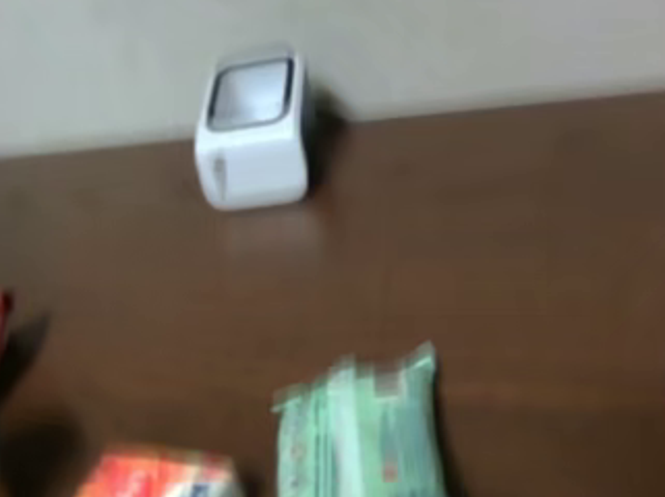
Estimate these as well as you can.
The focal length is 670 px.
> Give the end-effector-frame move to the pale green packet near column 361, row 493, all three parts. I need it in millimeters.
The move that takes the tool tip to the pale green packet near column 361, row 493, in its own frame, is 13 millimeters right, 145 millimeters down and 116 millimeters forward.
